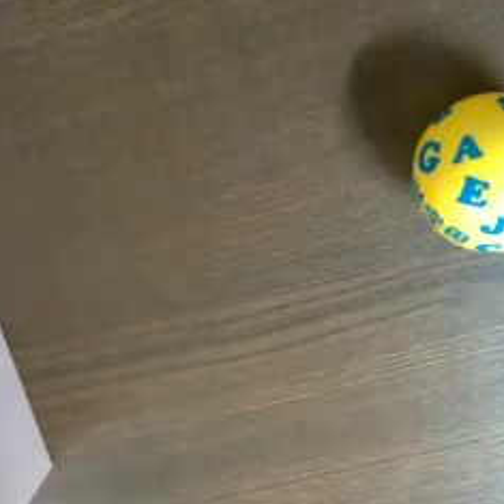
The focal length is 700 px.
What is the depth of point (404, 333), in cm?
33.9
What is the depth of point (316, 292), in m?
0.339
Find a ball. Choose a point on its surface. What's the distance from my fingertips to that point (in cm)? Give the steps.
Where the fingertips would meet: at (264, 407), depth ≈ 9.5 cm
Ball: at (498, 174), depth ≈ 26.1 cm
Forward = object depth - fingertip depth = 26.1 - 9.5 = 16.6 cm
Right of the fingertips ≈ 8.7 cm
Down from the fingertips ≈ -2.6 cm
Straight-line distance = sqrt(forward^2 + right^2 + down^2) = sqrt(16.6^2 + 8.7^2 + (-2.6)^2) = 18.9 cm
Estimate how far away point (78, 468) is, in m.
0.362
